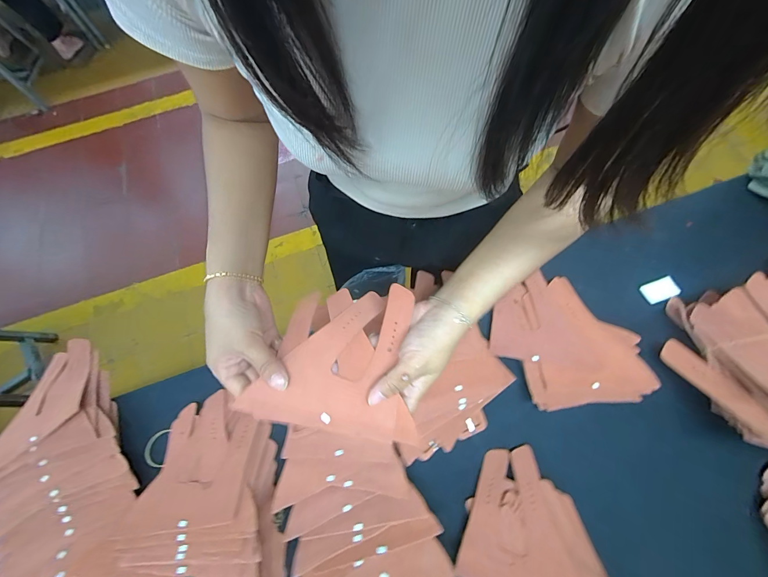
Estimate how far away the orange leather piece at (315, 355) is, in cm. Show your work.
Edge pixels: (233, 407), (407, 408)
Actual size ≈ 18.5 cm
Size in pixels = √((407 - 233)² + (408 - 407)²) = 174 px
Focal length ≈ 330 px
Depth = focal length × actual size / size in pixels = 330 × 18.5 / 174 = 35.1 cm
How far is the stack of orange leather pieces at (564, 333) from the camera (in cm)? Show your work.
Edge pixels: (533, 273), (638, 401)
Actual size ≈ 24.8 cm
Size in pixels = √((638 - 533)² + (401 - 273)²) = 166 px
Depth = focal length × actual size / size in pixels = 330 × 24.8 / 166 = 49.3 cm
